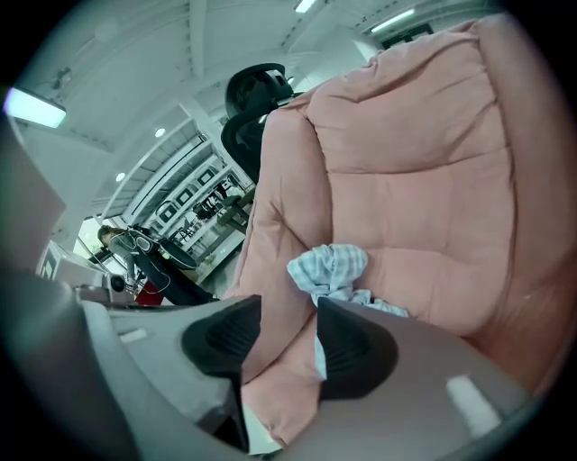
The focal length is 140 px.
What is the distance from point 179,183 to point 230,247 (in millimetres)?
1391

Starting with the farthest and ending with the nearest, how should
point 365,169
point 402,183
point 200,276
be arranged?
point 200,276 → point 365,169 → point 402,183

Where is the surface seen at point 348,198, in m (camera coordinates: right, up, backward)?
(0.127, 0.069, -0.265)

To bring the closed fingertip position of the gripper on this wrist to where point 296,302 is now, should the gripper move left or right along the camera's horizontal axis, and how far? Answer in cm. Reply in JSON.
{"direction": "right", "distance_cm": 2.6}

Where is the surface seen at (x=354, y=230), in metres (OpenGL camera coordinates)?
(0.139, 0.003, -0.264)

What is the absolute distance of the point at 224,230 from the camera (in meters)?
2.644

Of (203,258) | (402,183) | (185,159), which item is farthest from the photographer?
(203,258)

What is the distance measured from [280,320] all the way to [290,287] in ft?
0.252

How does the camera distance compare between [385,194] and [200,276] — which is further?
[200,276]

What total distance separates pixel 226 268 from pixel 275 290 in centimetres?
202.6

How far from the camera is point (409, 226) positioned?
19.0 cm

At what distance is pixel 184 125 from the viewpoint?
1.326m

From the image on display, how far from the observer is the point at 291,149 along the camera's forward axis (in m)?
0.284

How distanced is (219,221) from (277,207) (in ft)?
3.169

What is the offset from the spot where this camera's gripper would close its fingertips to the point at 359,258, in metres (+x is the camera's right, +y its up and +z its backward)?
(0.137, 0.003, -0.121)

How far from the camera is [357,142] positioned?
206 millimetres

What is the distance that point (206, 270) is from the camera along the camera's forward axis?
194.4 cm

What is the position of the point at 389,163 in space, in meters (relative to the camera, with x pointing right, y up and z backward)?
(0.179, 0.119, -0.189)

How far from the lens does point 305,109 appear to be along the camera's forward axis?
0.275 meters

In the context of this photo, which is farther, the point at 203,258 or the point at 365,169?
the point at 203,258

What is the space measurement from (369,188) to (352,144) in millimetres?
89

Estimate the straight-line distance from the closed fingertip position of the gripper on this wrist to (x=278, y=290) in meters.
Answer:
0.175

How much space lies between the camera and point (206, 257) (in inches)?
86.78

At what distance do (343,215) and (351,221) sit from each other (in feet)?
0.066

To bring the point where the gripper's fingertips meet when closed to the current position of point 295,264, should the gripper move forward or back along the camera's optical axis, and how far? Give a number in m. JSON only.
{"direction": "forward", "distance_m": 0.142}

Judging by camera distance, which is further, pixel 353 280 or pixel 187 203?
pixel 187 203

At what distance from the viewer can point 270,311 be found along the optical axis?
25.4 cm
